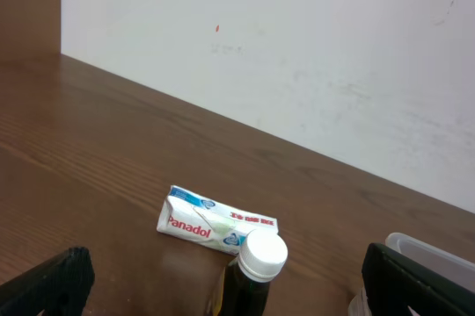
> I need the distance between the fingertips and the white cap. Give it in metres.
about 0.10 meters
